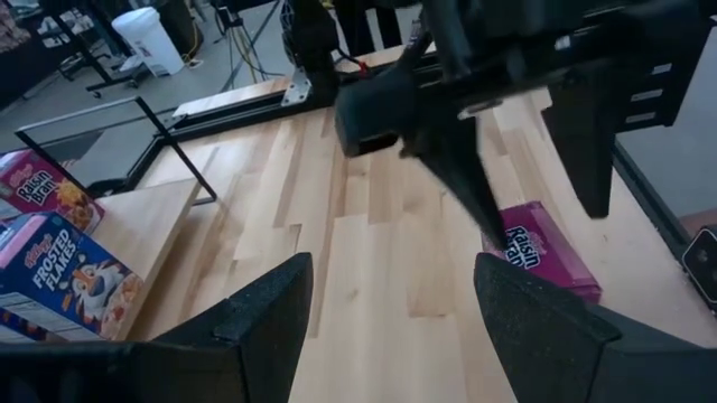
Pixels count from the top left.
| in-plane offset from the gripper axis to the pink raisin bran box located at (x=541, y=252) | 91 mm right and 40 mm down. |
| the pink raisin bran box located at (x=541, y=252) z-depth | 205 mm. |
